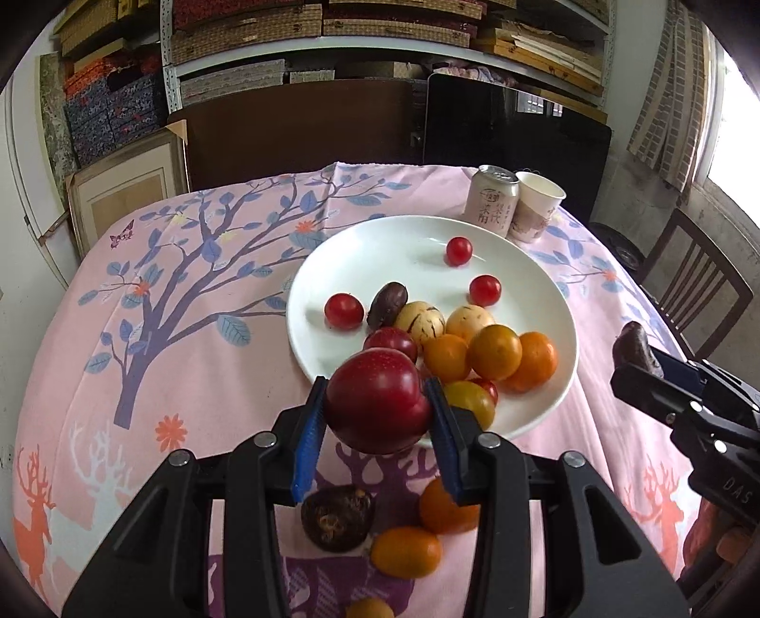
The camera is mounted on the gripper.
Query: Estimate where the red plum is relative to the camera in 3D, returning x, y, z in centimeters with axes x right, y down, z forward.
Result: (0.1, 2.9, 9.2)
